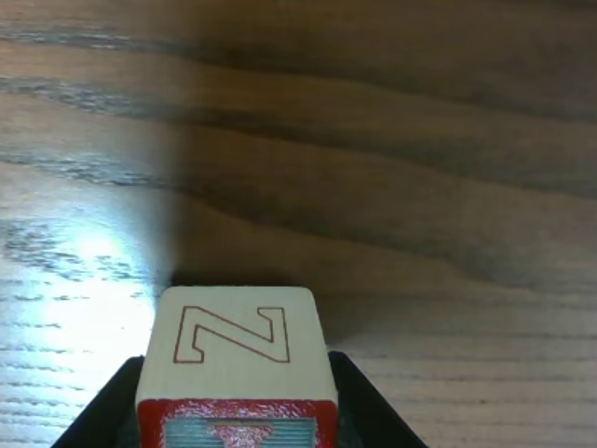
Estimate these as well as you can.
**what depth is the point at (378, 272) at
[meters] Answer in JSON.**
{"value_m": 0.10}

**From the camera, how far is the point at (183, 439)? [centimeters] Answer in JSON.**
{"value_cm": 7}

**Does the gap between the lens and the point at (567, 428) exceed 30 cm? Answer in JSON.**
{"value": false}

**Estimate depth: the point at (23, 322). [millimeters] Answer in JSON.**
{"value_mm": 99}

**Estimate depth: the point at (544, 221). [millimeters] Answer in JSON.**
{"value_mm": 103}

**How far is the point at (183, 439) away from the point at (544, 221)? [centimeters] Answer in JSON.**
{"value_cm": 8}

